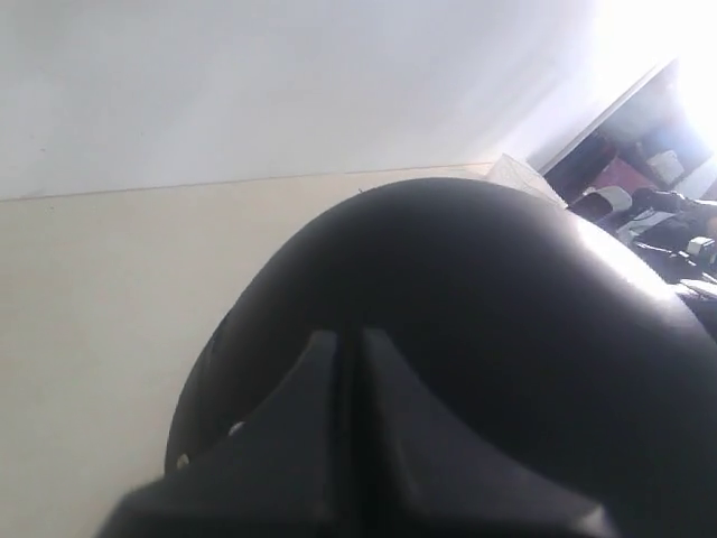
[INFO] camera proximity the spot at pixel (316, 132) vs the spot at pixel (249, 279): the spot at pixel (249, 279)
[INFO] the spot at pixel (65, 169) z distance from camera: 56 centimetres
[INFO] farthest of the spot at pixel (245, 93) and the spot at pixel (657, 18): the spot at pixel (657, 18)
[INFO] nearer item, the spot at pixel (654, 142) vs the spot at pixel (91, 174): the spot at pixel (91, 174)
